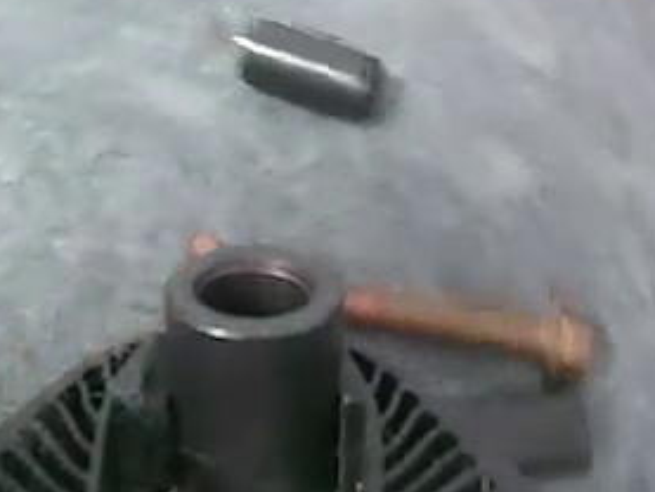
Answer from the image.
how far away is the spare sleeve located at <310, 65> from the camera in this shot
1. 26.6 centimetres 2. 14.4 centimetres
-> 1
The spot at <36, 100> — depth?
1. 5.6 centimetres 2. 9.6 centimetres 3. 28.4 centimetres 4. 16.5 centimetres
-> 3
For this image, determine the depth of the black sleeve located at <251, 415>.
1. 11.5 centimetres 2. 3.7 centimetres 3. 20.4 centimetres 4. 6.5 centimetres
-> 1
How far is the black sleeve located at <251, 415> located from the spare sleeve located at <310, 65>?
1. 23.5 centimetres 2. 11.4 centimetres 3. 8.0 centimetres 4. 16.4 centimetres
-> 4
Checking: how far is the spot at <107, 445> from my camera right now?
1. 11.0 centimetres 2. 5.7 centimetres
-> 1
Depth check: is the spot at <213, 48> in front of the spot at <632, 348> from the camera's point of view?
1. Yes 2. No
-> 2
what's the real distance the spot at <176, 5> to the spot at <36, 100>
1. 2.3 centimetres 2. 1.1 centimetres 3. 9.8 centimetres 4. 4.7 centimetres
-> 4
